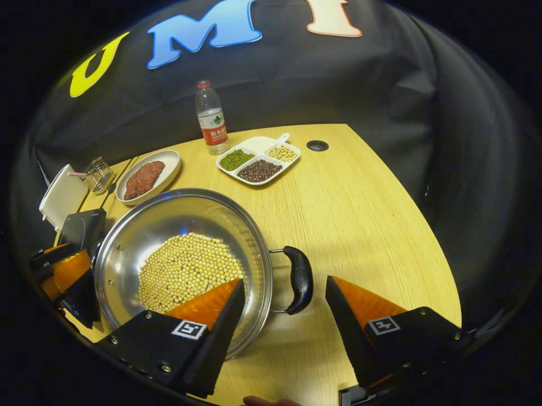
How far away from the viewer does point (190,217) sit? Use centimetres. Close to 27.3cm.
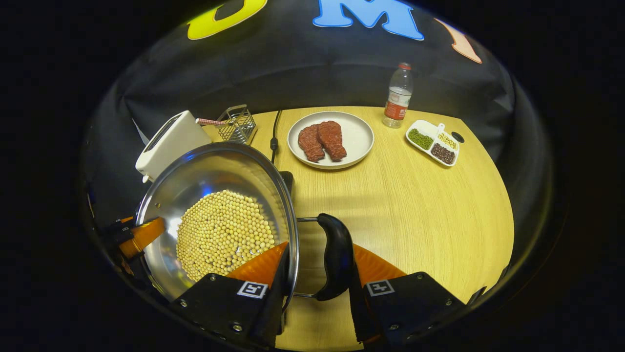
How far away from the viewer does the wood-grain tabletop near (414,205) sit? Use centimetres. Close to 26.1cm.
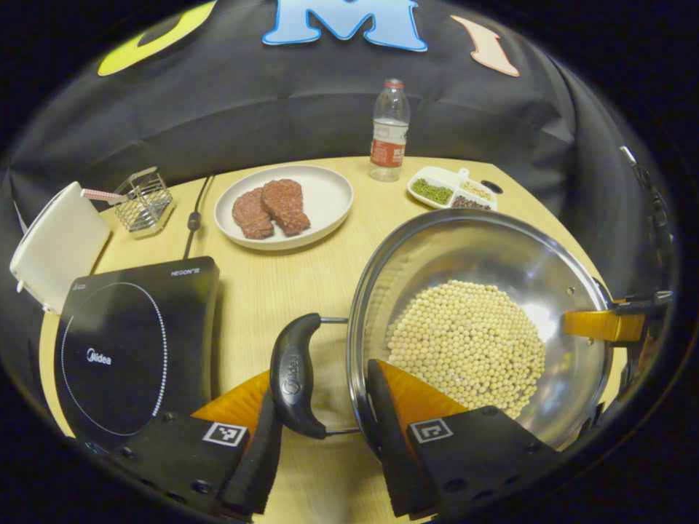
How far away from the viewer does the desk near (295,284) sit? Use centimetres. Close to 25.1cm.
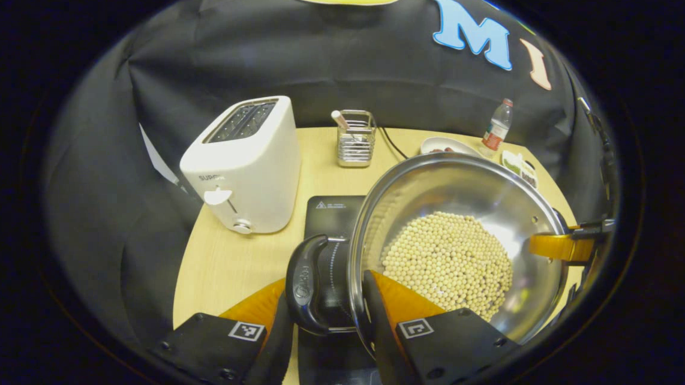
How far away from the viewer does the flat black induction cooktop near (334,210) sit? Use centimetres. Close to 27.1cm.
